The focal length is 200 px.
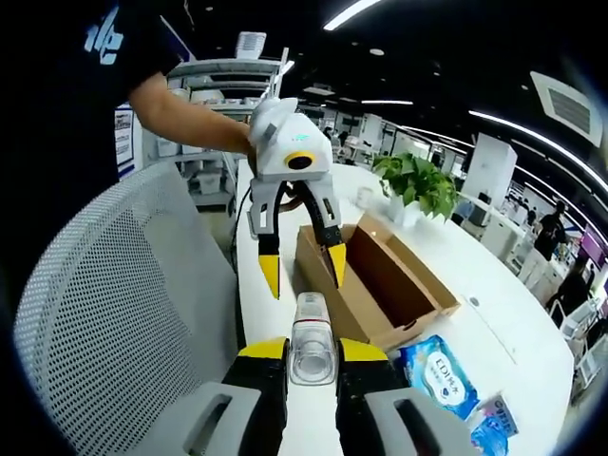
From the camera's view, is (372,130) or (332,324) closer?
(332,324)

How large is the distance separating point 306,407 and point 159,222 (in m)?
0.305

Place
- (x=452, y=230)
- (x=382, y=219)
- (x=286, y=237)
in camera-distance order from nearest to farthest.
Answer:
(x=286, y=237)
(x=382, y=219)
(x=452, y=230)

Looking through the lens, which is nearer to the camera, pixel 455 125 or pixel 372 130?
pixel 455 125

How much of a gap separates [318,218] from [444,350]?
320 millimetres

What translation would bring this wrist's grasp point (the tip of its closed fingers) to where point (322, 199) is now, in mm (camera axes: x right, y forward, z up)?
(0, 94, 106)

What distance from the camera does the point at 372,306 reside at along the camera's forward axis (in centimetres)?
38.8

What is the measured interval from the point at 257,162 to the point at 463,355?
0.501 metres

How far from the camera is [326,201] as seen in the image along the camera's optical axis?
222 mm

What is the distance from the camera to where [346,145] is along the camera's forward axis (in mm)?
5473

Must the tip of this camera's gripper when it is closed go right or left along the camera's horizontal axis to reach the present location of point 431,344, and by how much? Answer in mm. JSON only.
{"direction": "right", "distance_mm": 200}

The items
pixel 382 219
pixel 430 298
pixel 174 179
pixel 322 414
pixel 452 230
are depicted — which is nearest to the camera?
pixel 322 414

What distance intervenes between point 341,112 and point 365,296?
21.846 feet

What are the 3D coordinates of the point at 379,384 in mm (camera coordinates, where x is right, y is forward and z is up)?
(26, 60, -53)

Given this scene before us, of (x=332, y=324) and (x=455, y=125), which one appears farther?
(x=455, y=125)

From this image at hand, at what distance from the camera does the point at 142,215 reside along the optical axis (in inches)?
6.17

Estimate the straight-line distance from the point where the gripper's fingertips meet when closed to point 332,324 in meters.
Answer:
0.200

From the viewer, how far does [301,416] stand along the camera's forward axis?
19.6 cm

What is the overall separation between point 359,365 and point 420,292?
11.71 inches

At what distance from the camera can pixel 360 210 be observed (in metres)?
0.831

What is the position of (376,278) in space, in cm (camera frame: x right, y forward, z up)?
(14.2, 42.4, -7.5)

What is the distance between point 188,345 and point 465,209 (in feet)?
14.709

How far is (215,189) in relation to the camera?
226.2 cm

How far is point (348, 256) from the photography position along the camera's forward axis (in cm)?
51.7

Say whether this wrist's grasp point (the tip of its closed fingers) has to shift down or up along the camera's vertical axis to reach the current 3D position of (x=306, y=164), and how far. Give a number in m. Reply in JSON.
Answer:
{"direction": "up", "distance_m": 0.132}

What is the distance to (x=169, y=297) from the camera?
0.174 metres

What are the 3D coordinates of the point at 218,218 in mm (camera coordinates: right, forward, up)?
(-1097, 2141, 316)
